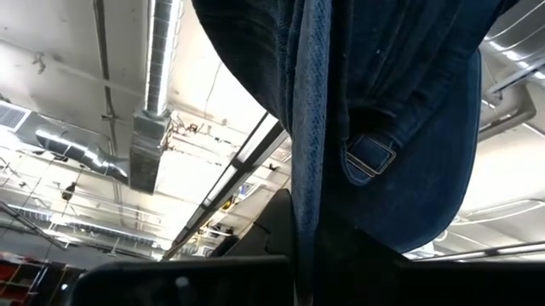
> Please tell me the depth of point column 341, row 275 as seen from the camera. A rough figure will do.
Approx. 6 centimeters
> Please tell me the depth of point column 316, row 289 as seen from the camera. A rough figure will do.
Approx. 8 centimeters
> Please tell me the depth of point column 325, row 265 as seen from the camera. A rough figure will do.
Approx. 7 centimeters
> Please tell me the depth of point column 335, row 227 as seen from the camera. A rough figure will do.
Approx. 7 centimeters
> Please tell me the depth of point column 337, row 283 as seen from the camera. A rough figure will do.
Approx. 6 centimeters
